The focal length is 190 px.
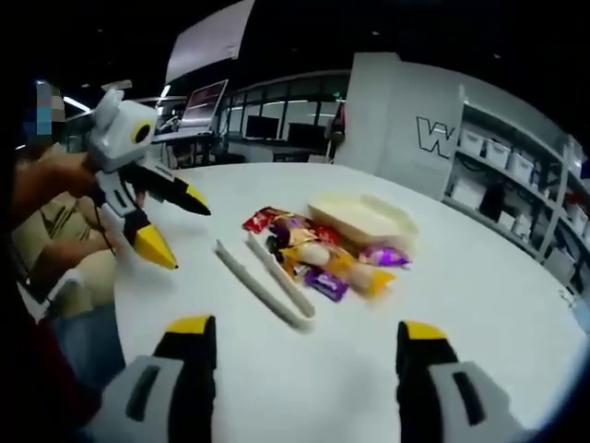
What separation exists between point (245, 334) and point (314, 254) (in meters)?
0.11

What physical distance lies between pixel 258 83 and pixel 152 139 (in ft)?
15.08

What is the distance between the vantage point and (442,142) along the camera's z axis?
1812 millimetres

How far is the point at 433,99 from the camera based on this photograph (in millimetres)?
1663

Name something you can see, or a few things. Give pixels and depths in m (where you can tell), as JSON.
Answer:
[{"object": "shallow cream container", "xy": [363, 217], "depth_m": 0.385}, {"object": "white round table", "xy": [479, 305]}]

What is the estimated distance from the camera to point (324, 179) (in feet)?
2.27

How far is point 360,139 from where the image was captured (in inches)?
92.61

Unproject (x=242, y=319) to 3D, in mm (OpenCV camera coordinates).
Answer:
(-50, 71, 141)

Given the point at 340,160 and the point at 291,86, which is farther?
the point at 291,86

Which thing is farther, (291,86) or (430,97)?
(291,86)

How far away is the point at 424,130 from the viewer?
1.93 m

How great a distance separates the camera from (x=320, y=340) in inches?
5.39

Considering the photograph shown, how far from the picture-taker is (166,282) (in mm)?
151

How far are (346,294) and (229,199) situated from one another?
0.963ft

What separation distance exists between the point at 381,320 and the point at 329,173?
30.89 inches

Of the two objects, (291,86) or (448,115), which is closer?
(448,115)

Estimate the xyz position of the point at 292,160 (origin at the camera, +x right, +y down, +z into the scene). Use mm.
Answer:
(-144, -919, 2330)

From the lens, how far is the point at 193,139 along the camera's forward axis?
0.62 m
